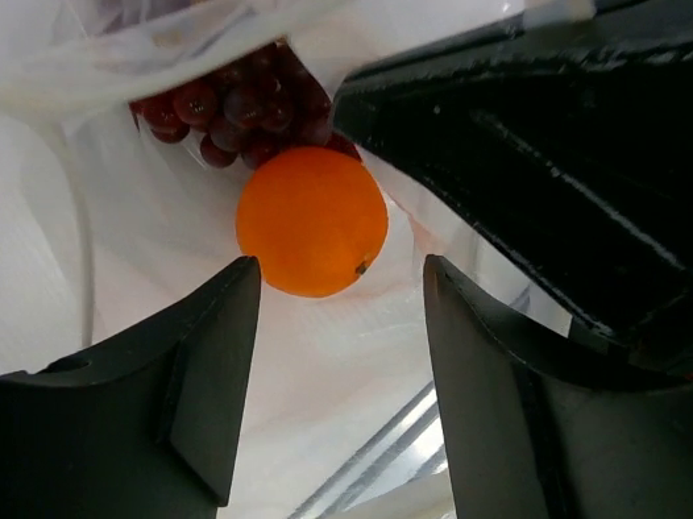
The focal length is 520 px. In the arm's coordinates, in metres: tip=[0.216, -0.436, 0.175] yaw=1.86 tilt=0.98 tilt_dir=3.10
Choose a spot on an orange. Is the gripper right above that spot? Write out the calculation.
Orange: at (312, 212)
Going straight down, the gripper lands at: (248, 252)
Gap right in the image ≈ 0.023 m
Gap up in the image ≈ 0.017 m
Image right, in the arm's axes = (cos(yaw), sin(yaw)) = (cos(1.86), sin(1.86)) = (-0.285, 0.958)
Image up, in the arm's axes = (-sin(yaw), cos(yaw)) = (-0.958, -0.285)
Move = gap right × image right + gap up × image up = 0.023 × (-0.285, 0.958) + 0.017 × (-0.958, -0.285) = (-0.023, 0.017) m
New position = tip + move = (0.216, -0.436) + (-0.023, 0.017) = (0.193, -0.419) m
Distance to move = √((-0.023)² + 0.017²) = 0.029 m
Lined up (within 0.02 m)? 0.029 ≥ 0.02, so no
